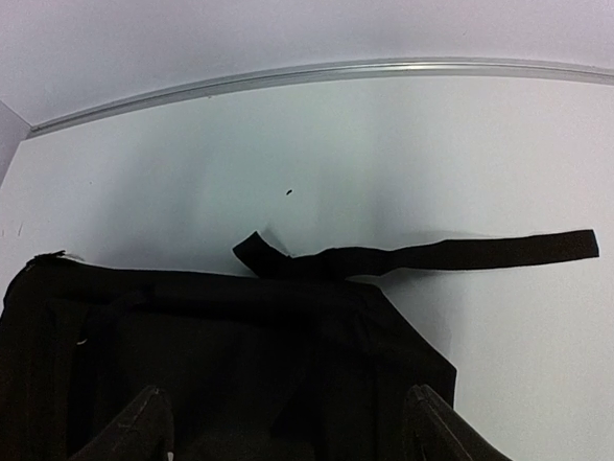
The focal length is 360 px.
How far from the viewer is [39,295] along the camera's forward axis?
19.5 centimetres

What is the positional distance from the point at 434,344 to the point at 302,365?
0.384ft

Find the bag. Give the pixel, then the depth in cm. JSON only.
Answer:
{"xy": [210, 361], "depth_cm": 18.7}

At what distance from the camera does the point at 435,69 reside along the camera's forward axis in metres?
0.359

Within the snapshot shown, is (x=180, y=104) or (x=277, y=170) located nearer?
(x=277, y=170)

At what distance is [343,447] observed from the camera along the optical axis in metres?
0.183

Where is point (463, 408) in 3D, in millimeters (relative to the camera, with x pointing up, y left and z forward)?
(-133, -117, 231)

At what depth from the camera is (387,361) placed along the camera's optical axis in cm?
21.0

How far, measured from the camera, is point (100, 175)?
1.390 ft

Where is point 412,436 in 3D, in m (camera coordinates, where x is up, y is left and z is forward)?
(-0.053, -0.028, 0.081)

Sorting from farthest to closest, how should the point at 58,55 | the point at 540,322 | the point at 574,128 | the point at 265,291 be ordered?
the point at 58,55 → the point at 574,128 → the point at 540,322 → the point at 265,291

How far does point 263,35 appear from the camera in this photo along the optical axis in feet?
1.232

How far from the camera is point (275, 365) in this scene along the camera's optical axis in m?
0.192

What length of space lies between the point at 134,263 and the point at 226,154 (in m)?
0.155

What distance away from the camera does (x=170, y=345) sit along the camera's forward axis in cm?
18.9

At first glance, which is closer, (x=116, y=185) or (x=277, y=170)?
(x=277, y=170)

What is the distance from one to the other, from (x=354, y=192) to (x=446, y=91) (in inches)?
5.97

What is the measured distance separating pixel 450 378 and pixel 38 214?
563mm

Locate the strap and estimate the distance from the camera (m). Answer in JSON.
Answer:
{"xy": [439, 253], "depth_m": 0.278}
